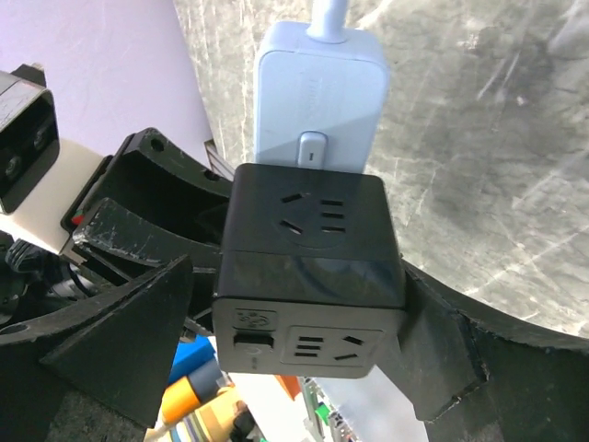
- the plug at pixel column 319, row 71 forward offset from the jaw tips along the approach axis: 30 millimetres
- finger-to-black cube socket gap: 46 millimetres
- sideways offset of the plug at pixel column 319, row 71 from fingertips: Right by 11 millimetres
